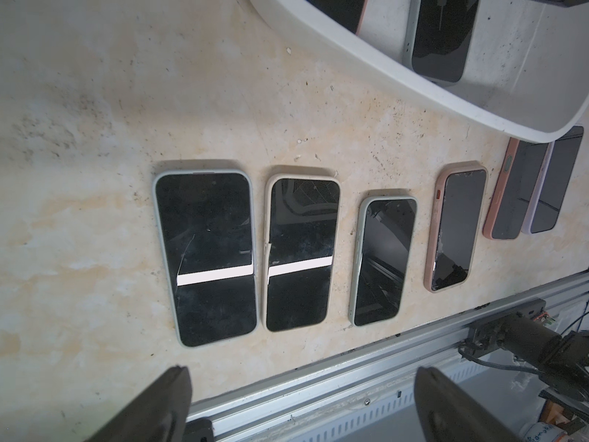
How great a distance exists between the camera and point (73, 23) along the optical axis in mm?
152

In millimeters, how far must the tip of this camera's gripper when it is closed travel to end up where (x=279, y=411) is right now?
249

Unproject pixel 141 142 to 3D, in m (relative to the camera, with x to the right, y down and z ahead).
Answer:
(-0.109, -0.052, 0.178)

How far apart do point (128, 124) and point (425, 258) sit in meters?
0.338

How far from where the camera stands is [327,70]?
0.215 m

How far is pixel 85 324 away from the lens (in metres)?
0.190

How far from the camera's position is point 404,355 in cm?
34.6

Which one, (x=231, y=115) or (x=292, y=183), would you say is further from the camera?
(x=292, y=183)

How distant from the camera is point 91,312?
0.190m

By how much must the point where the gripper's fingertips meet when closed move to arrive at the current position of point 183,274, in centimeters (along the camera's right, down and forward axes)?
(-9.2, -1.2, 11.0)

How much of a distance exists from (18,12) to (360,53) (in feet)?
0.634

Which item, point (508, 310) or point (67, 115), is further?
point (508, 310)

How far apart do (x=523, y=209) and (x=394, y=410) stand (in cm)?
33.5

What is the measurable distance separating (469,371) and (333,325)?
31.4 centimetres

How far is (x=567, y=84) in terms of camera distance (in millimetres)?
250

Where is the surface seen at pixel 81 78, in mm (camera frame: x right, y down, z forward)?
(-135, -84, 159)

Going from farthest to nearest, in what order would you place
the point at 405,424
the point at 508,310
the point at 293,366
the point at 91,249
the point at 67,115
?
the point at 508,310 → the point at 405,424 → the point at 293,366 → the point at 91,249 → the point at 67,115

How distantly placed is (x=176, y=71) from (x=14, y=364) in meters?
0.235

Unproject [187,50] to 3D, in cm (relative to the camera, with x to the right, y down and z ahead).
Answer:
(-7.5, -11.0, 17.6)

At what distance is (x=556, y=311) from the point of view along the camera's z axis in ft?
1.624

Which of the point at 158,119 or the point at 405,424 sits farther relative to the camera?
the point at 405,424

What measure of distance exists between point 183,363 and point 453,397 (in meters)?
0.233

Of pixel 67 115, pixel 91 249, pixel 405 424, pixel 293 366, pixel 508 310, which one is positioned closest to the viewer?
pixel 67 115

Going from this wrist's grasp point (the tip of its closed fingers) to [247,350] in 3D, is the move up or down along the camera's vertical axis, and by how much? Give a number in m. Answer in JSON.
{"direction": "down", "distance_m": 0.072}

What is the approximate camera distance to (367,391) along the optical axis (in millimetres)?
331

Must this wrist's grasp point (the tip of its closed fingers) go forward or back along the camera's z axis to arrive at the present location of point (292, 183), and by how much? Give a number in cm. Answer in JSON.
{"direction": "forward", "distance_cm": 12.4}

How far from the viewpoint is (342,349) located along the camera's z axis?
304 mm
